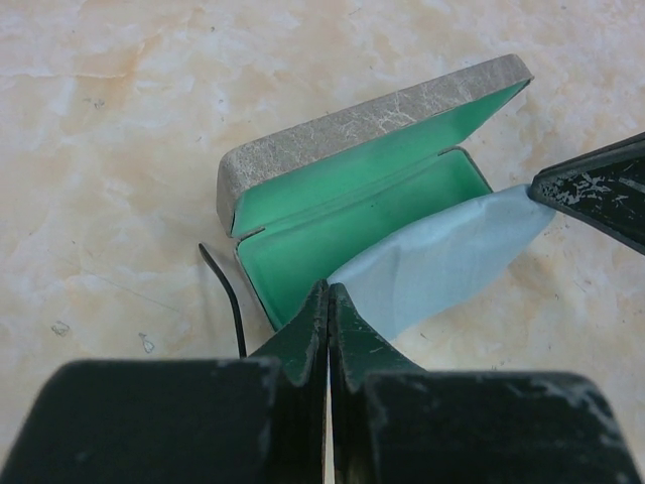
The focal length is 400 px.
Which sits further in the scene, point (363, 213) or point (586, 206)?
point (363, 213)

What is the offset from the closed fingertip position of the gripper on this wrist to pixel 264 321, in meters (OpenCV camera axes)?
(-0.033, 0.021, 0.054)

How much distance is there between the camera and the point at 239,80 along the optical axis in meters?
0.243

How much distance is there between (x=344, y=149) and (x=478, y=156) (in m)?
0.160

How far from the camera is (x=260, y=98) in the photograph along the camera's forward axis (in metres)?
0.243

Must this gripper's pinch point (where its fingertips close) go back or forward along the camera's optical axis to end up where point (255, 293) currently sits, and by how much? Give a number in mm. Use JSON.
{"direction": "forward", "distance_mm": 44}

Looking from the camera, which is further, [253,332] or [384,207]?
[384,207]

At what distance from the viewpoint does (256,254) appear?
207mm

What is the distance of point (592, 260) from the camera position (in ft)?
0.887

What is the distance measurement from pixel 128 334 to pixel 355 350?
144mm

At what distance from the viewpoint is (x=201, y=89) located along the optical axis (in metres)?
0.234

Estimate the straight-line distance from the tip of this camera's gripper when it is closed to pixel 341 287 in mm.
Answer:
11

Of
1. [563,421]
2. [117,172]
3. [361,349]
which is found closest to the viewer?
[563,421]

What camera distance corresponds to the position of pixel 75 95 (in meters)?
0.214

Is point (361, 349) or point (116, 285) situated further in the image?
point (116, 285)

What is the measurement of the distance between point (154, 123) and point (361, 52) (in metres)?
0.148

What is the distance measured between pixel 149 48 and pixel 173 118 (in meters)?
0.050

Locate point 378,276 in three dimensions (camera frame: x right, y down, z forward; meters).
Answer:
(0.022, 0.015, 0.169)

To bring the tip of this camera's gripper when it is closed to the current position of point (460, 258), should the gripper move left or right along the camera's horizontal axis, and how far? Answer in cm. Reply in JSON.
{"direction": "right", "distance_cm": 6.4}

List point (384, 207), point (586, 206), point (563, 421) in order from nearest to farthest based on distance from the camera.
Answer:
1. point (563, 421)
2. point (586, 206)
3. point (384, 207)

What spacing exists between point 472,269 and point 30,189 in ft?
0.735

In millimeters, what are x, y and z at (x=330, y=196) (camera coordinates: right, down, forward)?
(1, -25, 210)

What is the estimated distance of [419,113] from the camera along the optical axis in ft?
0.531

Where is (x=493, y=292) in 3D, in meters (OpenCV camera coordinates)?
(0.103, 0.031, 0.243)

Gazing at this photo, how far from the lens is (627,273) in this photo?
275 millimetres

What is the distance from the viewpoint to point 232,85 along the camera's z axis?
24.0 cm

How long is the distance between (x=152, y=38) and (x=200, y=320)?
0.566ft
